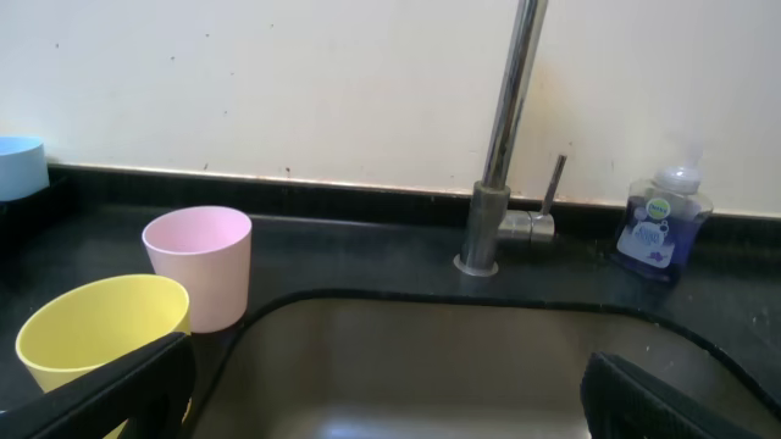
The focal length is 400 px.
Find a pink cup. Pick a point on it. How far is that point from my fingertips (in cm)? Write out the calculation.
Where the fingertips would meet: at (390, 365), depth ≈ 9.7 cm
Pink cup: at (199, 237), depth ≈ 33.8 cm
Ahead = object depth - fingertip depth = 33.8 - 9.7 = 24.1 cm
Right of the fingertips ≈ -16.1 cm
Down from the fingertips ≈ -2.3 cm
Straight-line distance = sqrt(ahead^2 + right^2 + down^2) = sqrt(24.1^2 + (-16.1)^2 + (-2.3)^2) = 29.1 cm
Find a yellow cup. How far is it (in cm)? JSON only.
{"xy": [120, 311], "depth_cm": 25.2}
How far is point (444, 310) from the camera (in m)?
0.394
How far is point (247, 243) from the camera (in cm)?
31.6
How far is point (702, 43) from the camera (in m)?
0.440
